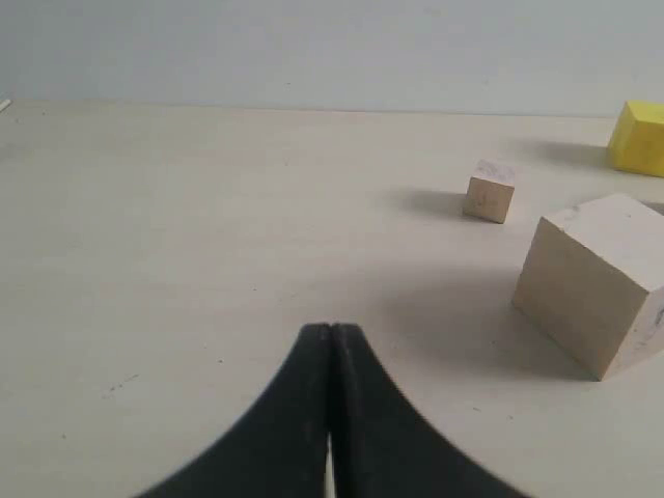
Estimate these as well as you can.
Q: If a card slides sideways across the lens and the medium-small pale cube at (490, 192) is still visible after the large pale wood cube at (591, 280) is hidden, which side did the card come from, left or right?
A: right
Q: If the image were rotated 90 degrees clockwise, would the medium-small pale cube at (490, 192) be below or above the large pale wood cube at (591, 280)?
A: above
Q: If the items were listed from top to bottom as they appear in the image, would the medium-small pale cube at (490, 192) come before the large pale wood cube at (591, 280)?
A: yes
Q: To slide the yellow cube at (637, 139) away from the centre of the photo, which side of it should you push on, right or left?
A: left
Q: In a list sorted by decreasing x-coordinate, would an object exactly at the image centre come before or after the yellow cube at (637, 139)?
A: after
